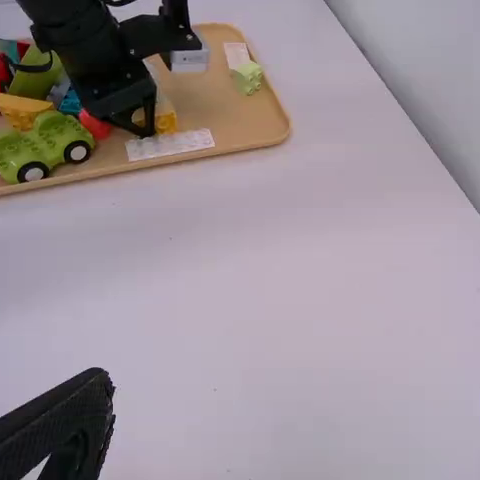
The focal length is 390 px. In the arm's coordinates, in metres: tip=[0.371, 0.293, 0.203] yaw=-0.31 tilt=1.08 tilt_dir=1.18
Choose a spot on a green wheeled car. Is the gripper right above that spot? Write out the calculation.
Green wheeled car: pixel (42, 147)
Where the gripper would land: (258, 477)
Gap right in the image ≈ -0.238 m
Gap up in the image ≈ 0.286 m
Image right, in the arm's axes = (cos(yaw), sin(yaw)) = (cos(-0.31), sin(-0.31)) = (0.952, -0.305)
Image up, in the arm's axes = (-sin(yaw), cos(yaw)) = (0.305, 0.952)
Move = gap right * image right + gap up * image up = -0.238 * (0.952, -0.305) + 0.286 * (0.305, 0.952) = (-0.139, 0.345) m
Goal = tip + move = (0.371, 0.293) + (-0.139, 0.345) = (0.232, 0.638) m
Length of the move = sqrt((-0.139)^2 + 0.345^2) = 0.372 m
Lined up (within 0.02 m)? 0.372 >= 0.02, so no
